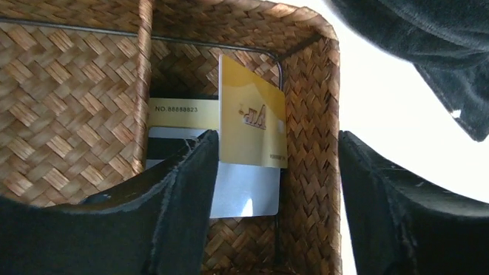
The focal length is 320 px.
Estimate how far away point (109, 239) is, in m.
0.05
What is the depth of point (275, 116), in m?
0.20
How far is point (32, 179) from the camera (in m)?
0.17
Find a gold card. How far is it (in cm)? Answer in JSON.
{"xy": [253, 138], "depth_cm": 17.5}
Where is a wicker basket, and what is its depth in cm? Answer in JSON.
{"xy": [75, 29], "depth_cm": 18.9}
